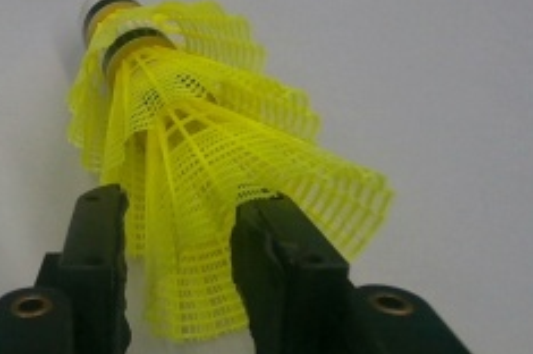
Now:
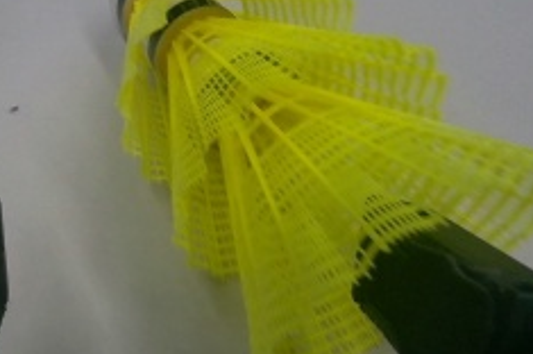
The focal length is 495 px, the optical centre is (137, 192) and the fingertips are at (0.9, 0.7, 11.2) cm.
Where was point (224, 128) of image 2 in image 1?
[149, 131]
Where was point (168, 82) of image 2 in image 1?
[113, 92]
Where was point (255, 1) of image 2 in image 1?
[194, 38]
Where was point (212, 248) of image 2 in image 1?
[130, 223]
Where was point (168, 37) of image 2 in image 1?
[120, 56]
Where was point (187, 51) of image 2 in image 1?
[131, 68]
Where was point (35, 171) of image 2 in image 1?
out of view
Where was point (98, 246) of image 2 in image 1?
[37, 224]
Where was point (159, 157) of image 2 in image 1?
[98, 153]
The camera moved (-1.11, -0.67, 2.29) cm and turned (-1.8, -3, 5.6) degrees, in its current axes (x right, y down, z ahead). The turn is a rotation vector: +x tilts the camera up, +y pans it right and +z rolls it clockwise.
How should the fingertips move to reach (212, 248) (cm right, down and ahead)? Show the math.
In image 1: (130, 223)
Lens distortion: small
With the camera's turn undone = (130, 223) rotated by (1.8, 3, -5.6) degrees = (158, 207)
Shift in x = 158 - 212 = -54 px
Pixels from centre = 158 - 137 = 21 px
Depth = (focal length × move right - pixels from centre × move ahead) / shift = (495 × (-1.11) - 21 × 2.29) / (-54) = (-549.45 - 48.09) / (-54) = -597.54 / (-54) = 11.1 cm
Right of the camera = (x - centre x) × depth / focal length = (212 - 137) × 11.1 / 495 = 1.7 cm
Down from the camera = (y - centre y) × depth / focal length = (248 - 192) × 11.1 / 495 = 1.3 cm
Offset = (right, down, depth) - fingertips = (1.7, 1.3, 11.1) - (0.9, 0.7, 11.2) = (0.8, 0.6, -0.1) cm
If I closed now, would that point be between the fingertips? yes
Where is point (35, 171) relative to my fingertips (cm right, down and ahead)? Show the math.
In image 1: out of view, so can't triangulate
Depth by eye ≈ 14.2 cm
Right of the camera = (x - centre x) × depth / focal length = (35 - 137) × 14.2 / 495 = -2.9 cm
Down from the camera = (y - centre y) × depth / focal length = (171 - 192) × 14.2 / 495 = -0.6 cm
Offset = (right, down, depth) - fingertips = (-2.9, -0.6, 14.2) - (0.9, 0.7, 11.2) = (-3.8, -1.3, 3.0) cm
If I closed now, would that point be between the fingertips? no
